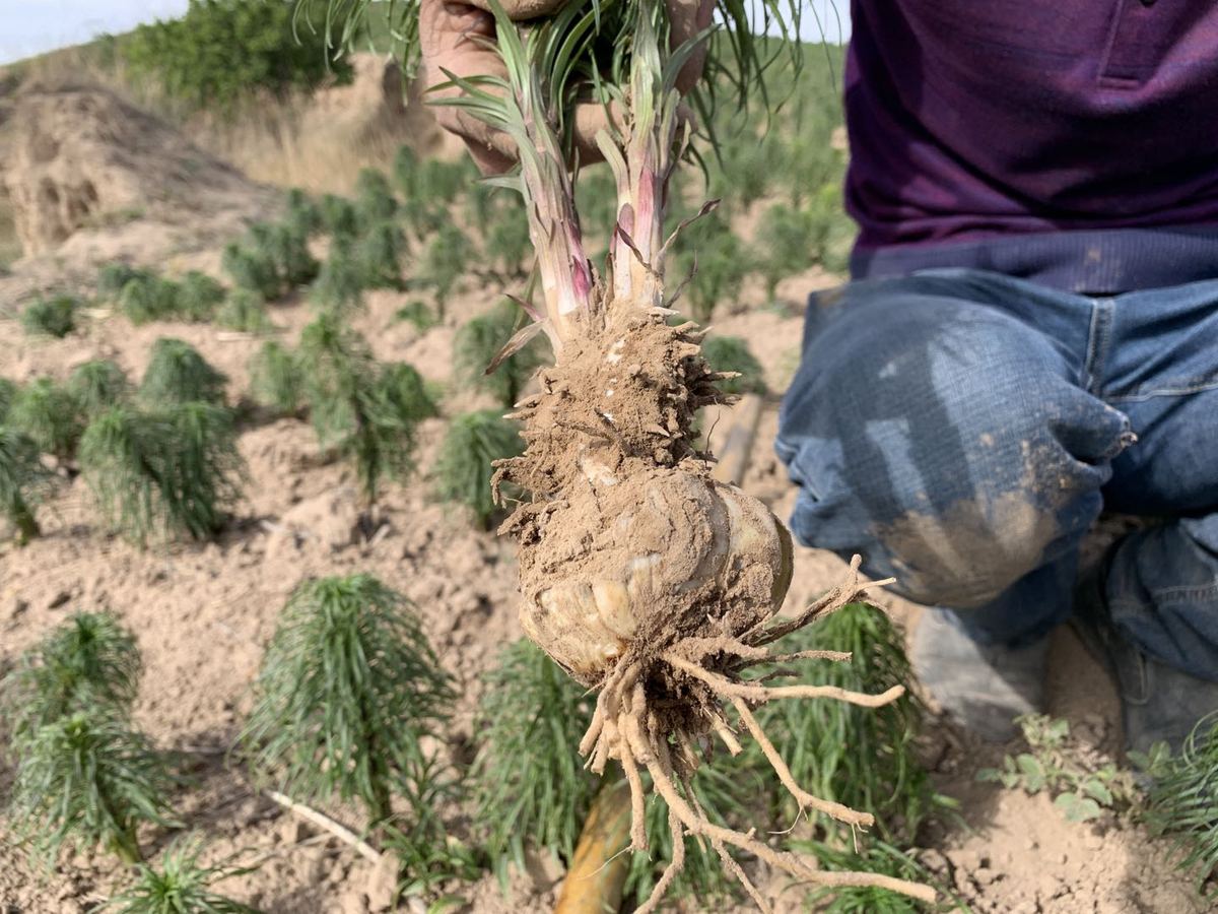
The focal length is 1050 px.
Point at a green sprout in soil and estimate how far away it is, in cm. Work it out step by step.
Location: (346, 696)
Edge pixels: (334, 798), (360, 574)
Size in pixels = sqrt((360 - 334)^2 + (798 - 574)^2) = 226 px
Actual size: about 20.0 cm
Distance = focal length * actual size / size in pixels = 1050 * 20.0 / 226 = 92.9 cm
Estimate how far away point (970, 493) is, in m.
0.82
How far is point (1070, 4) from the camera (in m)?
0.87
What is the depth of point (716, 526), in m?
0.65
